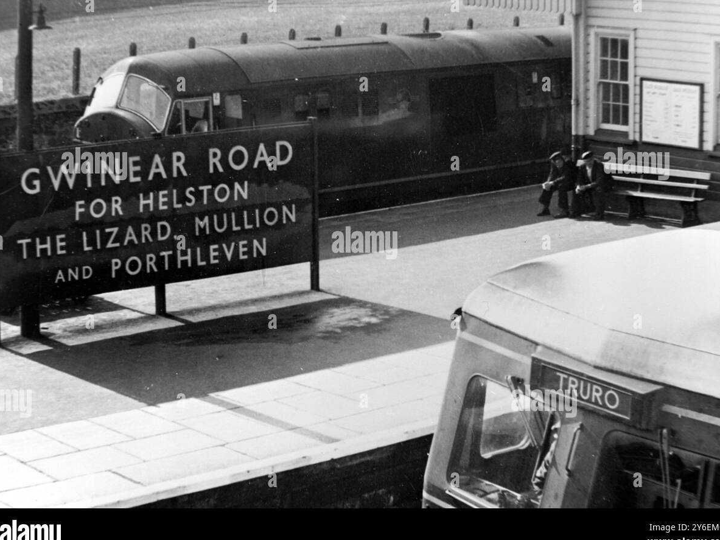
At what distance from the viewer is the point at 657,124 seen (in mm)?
18502

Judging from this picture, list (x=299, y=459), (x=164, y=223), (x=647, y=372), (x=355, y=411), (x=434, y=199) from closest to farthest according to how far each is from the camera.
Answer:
(x=647, y=372) → (x=299, y=459) → (x=355, y=411) → (x=164, y=223) → (x=434, y=199)

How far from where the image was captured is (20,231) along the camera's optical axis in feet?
40.3

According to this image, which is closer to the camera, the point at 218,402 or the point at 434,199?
the point at 218,402

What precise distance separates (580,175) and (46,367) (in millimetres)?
10191

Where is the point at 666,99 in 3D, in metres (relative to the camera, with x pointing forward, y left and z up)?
(18.28, -4.62, 2.57)

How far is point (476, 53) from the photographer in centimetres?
2175

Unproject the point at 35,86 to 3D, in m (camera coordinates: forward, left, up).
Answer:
(27.44, 7.33, 4.14)

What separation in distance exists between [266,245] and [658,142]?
24.2ft

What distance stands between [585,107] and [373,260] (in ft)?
17.4

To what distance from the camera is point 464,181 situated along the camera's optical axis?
2182 centimetres

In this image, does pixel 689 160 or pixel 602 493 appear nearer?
pixel 602 493

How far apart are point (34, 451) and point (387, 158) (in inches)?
477

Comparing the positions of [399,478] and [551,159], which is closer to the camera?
[399,478]

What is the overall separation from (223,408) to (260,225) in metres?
4.05

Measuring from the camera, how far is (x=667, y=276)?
4.91 meters

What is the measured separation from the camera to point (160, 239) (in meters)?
13.3

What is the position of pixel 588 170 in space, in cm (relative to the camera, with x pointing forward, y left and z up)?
(1914, -360, 158)

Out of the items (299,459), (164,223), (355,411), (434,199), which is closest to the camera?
(299,459)

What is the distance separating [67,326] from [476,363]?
8.88 metres

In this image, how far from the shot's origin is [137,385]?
1123 centimetres

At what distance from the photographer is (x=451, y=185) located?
70.9 ft

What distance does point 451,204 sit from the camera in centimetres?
2090
